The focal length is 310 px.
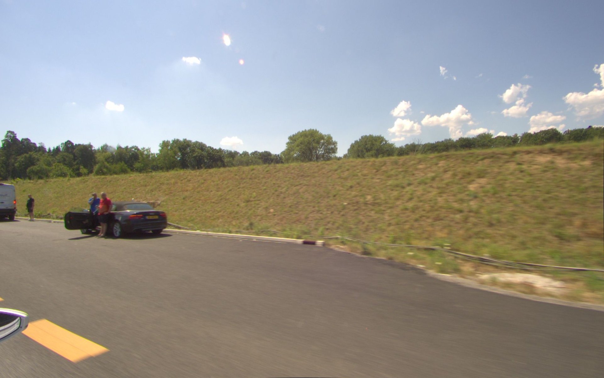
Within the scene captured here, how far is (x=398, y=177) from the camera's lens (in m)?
12.8

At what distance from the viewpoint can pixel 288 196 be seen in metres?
14.7

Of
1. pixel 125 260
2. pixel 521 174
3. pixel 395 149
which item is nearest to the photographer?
pixel 125 260

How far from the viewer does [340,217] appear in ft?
39.1

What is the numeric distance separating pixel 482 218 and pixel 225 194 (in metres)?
12.6

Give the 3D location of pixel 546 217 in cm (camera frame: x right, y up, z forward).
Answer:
(666, -58, 843)

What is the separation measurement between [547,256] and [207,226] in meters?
12.5

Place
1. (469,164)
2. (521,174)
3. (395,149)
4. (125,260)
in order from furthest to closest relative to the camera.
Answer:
(395,149) → (469,164) → (521,174) → (125,260)

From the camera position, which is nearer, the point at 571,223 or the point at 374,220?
the point at 571,223

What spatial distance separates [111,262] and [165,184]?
51.6ft

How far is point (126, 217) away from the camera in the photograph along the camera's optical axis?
11.9 metres

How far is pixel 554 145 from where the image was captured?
10774 mm

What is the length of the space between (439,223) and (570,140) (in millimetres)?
5674

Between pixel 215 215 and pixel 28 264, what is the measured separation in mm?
8502

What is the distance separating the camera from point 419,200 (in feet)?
35.9

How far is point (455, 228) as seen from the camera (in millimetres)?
9272

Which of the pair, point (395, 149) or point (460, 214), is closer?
point (460, 214)

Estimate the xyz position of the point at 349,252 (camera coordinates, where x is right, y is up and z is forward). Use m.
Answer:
(1.40, -1.64, 9.20)

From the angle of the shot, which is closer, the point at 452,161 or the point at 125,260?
the point at 125,260

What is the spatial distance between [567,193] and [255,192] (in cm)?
1225

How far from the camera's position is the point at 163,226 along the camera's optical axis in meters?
12.7

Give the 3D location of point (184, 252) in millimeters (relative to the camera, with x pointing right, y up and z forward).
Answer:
(-3377, -1579, 8861)

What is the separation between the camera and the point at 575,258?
23.0 feet
